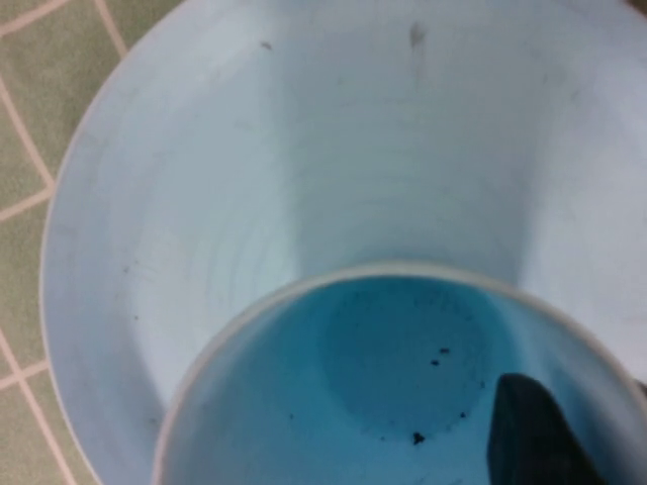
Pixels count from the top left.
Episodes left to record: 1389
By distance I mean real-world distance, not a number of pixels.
[request] Tell me how far it is between pixel <422, 177> and pixel <400, 122>. No need to be exact.
[reply] 16 millimetres
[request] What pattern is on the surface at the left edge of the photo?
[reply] It has a grid of pale pinkish lines on a dull green background.
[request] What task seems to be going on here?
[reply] The gripper seems to be picking up a blue cup from a pale plate or dish, or placing it there.
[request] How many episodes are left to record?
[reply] 1389 episodes
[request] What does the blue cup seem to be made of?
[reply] It seems to be made of smooth plastic, though it could be another material.
[request] Tell me the distance between the camera and pixel <412, 240>. No need to be exact.
[reply] 168 millimetres
[request] What's the range from the camera to the cup at <384, 375>? No need to be exact.
[reply] 175 millimetres
